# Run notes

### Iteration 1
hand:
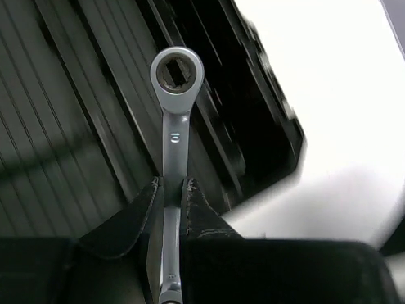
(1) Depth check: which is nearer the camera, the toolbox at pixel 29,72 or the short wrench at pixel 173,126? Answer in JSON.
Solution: {"result": "short wrench"}
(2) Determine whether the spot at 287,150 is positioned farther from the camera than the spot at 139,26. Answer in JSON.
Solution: {"result": true}
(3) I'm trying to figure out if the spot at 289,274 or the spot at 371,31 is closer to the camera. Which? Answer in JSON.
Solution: {"result": "spot at 289,274"}
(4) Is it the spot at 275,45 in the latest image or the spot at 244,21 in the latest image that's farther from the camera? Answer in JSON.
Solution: {"result": "spot at 275,45 in the latest image"}

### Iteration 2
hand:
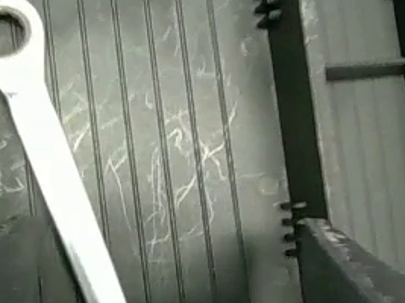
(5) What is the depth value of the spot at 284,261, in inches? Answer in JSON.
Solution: {"result_in": 7}
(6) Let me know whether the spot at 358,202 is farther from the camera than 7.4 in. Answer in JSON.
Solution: {"result": true}

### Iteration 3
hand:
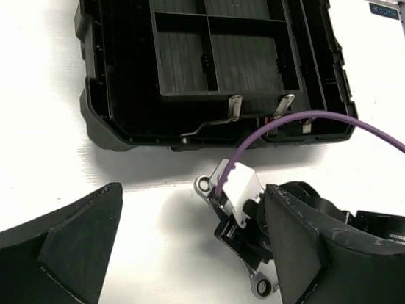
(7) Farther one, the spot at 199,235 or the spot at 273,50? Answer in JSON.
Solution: {"result": "spot at 199,235"}
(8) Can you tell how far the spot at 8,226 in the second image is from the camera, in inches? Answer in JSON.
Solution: {"result_in": 5}
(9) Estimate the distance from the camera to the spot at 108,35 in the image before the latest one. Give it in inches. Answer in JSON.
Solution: {"result_in": 7}
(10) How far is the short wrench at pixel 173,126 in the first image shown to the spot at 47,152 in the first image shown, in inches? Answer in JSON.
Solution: {"result_in": 4}
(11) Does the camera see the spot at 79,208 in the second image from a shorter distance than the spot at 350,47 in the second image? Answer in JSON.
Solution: {"result": true}
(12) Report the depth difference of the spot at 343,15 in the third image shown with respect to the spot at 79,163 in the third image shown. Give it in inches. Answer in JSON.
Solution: {"result_in": 11}
